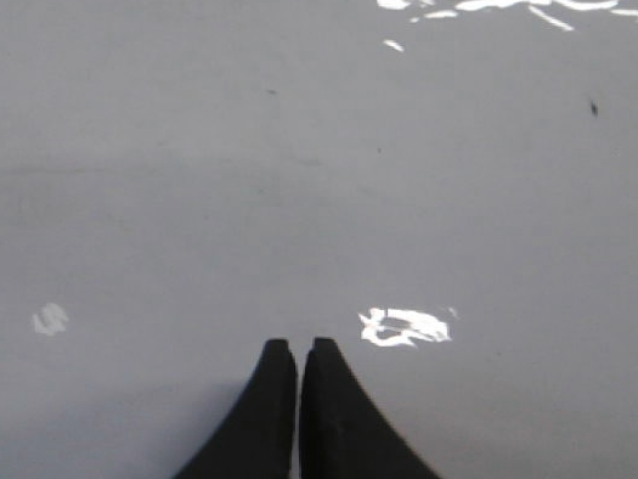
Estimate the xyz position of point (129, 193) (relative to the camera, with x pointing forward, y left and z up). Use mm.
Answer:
(147, 47, 11)

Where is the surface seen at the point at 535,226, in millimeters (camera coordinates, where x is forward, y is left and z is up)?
(146, -52, 3)

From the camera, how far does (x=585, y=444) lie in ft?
0.472

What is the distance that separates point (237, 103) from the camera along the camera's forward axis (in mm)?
148

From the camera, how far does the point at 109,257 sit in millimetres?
146

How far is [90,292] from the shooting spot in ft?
0.478

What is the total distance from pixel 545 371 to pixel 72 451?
11.3 cm

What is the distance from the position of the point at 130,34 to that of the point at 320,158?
2.27 inches

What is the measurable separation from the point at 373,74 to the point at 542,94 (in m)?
0.041

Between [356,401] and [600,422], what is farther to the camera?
[600,422]

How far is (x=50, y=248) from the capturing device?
0.480ft

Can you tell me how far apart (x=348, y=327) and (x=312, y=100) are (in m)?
0.057

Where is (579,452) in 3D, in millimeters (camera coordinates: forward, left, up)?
(144, -60, -49)

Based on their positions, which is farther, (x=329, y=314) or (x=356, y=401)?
(x=329, y=314)

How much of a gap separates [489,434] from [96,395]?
93 mm

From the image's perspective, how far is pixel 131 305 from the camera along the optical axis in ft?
0.478

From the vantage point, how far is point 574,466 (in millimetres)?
144

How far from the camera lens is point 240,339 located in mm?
146

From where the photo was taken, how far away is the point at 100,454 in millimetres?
145

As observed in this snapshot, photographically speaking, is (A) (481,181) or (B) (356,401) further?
(A) (481,181)
